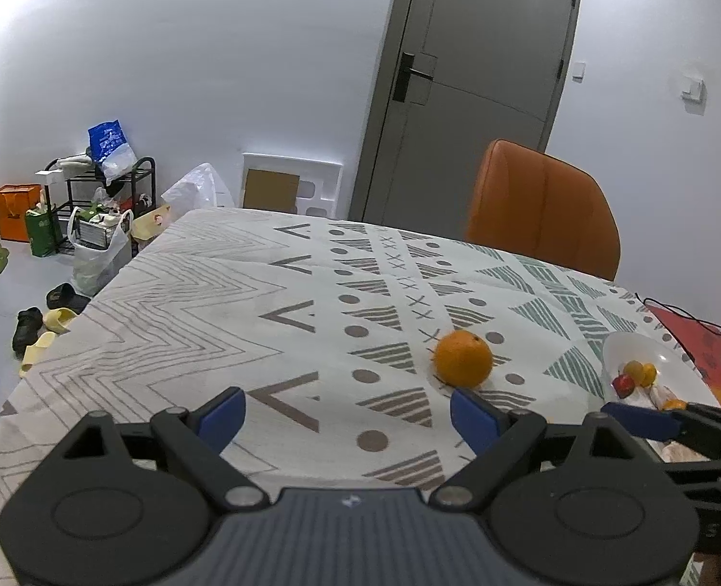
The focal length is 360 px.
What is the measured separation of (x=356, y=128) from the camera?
1491 mm

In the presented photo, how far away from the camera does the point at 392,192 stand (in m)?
1.652

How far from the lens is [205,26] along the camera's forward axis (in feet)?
3.801

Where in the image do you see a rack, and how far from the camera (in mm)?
(104,196), 1353 mm

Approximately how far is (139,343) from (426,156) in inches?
62.15

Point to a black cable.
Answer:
(705, 323)

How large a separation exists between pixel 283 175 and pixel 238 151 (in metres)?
0.251

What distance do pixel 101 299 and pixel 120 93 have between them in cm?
171.1

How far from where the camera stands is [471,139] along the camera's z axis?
1526mm

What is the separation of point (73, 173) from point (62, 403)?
1.805 m

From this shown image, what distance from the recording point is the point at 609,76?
1014mm

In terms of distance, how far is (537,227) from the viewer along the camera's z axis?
0.763 m

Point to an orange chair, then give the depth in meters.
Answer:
[544,208], 0.756 meters

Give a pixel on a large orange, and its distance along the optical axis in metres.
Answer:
[464,358], 0.237 metres

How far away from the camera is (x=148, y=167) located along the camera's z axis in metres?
1.453

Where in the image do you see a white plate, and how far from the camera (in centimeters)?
[642,349], 29.3 centimeters

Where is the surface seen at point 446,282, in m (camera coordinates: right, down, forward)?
(0.092, -0.012, 0.377)

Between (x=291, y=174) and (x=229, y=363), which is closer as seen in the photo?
(x=229, y=363)

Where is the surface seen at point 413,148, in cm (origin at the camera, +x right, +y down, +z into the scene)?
(24.4, -66.8, 154.5)

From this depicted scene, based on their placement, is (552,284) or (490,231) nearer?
(552,284)

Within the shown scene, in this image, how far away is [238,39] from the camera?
1.218 m

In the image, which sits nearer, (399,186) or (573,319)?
(573,319)
